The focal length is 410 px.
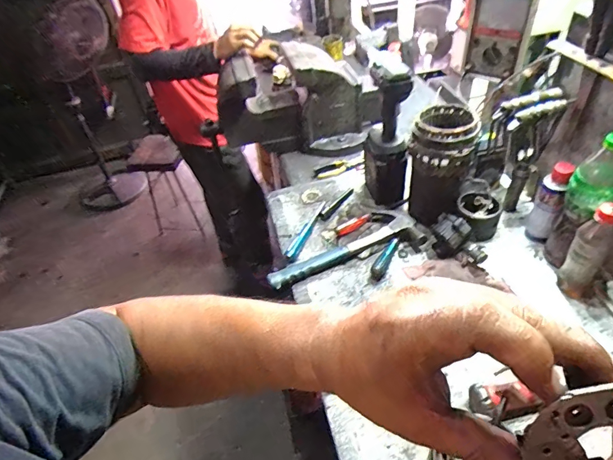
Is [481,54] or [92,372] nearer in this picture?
[92,372]

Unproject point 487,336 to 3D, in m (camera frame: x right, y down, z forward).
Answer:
(0.075, 0.044, 0.170)

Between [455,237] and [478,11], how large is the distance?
1.515 ft

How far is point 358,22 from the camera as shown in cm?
177.9

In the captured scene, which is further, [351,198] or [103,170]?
[103,170]

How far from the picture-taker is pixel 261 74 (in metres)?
1.778

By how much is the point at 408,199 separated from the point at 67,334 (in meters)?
0.805

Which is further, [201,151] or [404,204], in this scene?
[201,151]

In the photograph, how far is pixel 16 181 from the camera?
2287 mm

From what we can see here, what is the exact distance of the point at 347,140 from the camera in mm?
1200

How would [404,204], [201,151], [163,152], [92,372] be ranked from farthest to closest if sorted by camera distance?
[163,152] → [201,151] → [404,204] → [92,372]

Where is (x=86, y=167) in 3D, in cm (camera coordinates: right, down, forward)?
(-123.5, -34.9, 229.8)

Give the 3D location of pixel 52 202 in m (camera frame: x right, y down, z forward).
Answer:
(-1.449, -0.155, 2.332)

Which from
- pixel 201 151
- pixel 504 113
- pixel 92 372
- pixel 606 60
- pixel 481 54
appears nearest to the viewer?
pixel 92 372

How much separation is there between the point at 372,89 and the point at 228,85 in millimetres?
399

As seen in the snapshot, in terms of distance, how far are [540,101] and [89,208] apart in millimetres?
2308

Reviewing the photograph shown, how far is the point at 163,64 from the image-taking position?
47.33 inches

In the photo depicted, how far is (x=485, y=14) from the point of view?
2.717ft

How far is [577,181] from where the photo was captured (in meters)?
0.692

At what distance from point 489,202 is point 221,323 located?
2.401 feet

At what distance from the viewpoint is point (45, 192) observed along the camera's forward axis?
2.319 m

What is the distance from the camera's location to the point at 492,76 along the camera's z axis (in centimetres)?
87.5

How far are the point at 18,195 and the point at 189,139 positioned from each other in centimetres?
148.4
